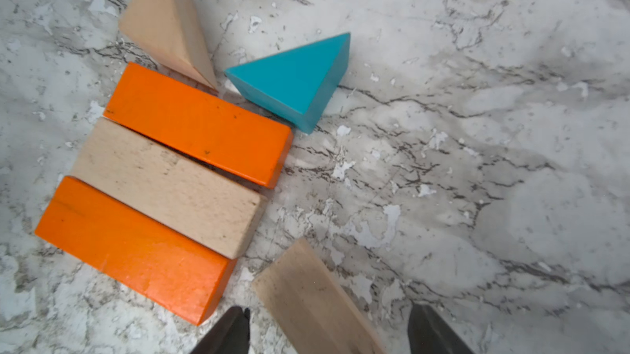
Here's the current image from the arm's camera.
The estimated width of the orange wooden bar located at 217,132 is 3 cm.
At its longest, the orange wooden bar located at 217,132 measures roughly 9 cm.
Relative to the camera, the orange wooden bar located at 217,132 sits at a depth of 12 cm.
Measured from the camera, the small tan wooden block located at 334,339 is 11 cm away.
